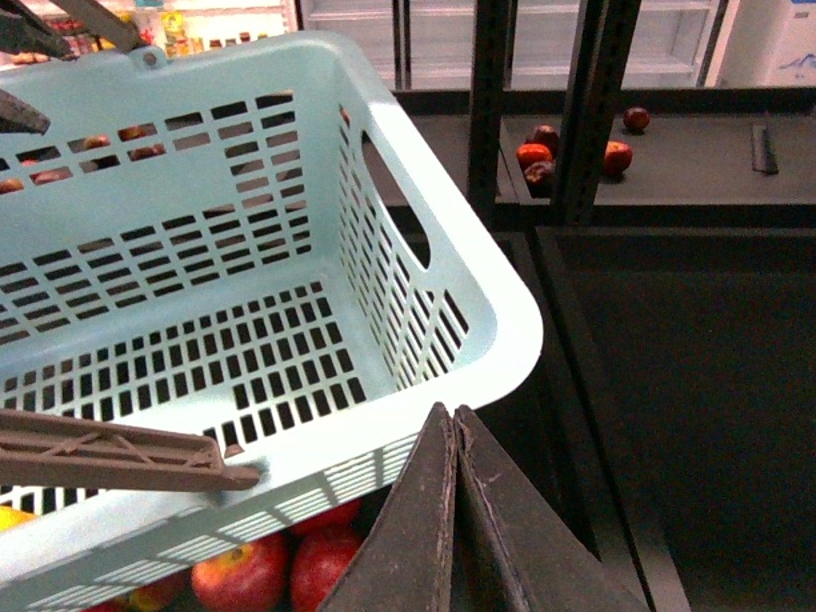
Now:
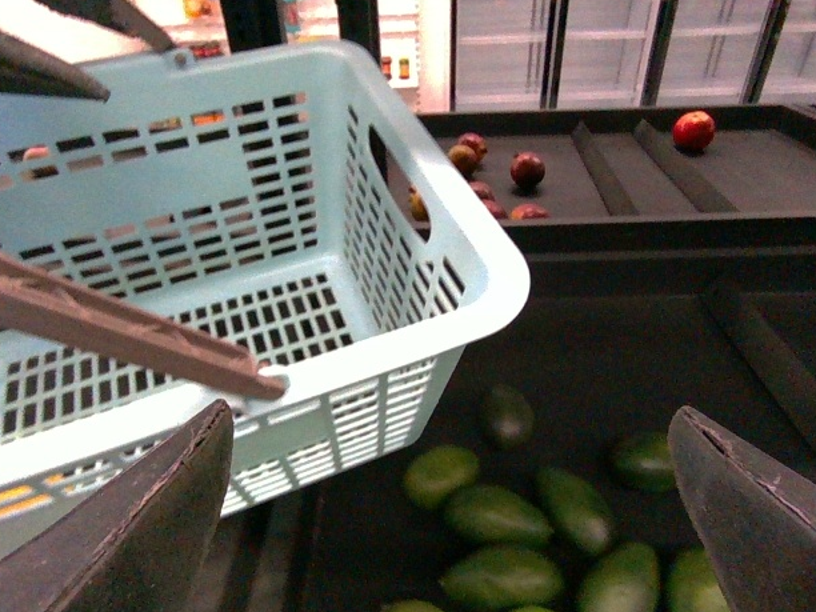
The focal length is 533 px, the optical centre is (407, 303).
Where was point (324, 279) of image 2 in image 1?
[319, 287]
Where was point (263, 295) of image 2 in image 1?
[254, 306]
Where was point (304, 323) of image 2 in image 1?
[298, 337]
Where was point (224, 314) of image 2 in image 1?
[213, 328]
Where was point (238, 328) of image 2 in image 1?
[227, 344]
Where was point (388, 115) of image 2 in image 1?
[379, 116]
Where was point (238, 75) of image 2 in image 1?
[216, 73]
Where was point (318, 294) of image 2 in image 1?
[312, 304]
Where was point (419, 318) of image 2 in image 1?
[419, 347]
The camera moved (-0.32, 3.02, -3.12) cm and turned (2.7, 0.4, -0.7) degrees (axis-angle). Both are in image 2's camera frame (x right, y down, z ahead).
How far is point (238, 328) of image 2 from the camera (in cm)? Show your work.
Same point in image 1: (227, 344)
Lens distortion: small
With the camera's turn undone = (227, 344) rotated by (-2.7, -0.4, 0.7) degrees = (221, 367)
Shift in y = 367 - 328 = 39 px
Pixels from centre = 367 - 303 = 64 px
Depth = (focal length × move down - pixels from centre × move ahead) / shift = (533 × 3.02 - 64 × (-3.12)) / 39 = (1609.66 - (-199.68)) / 39 = 1809.34 / 39 = 46.4 cm
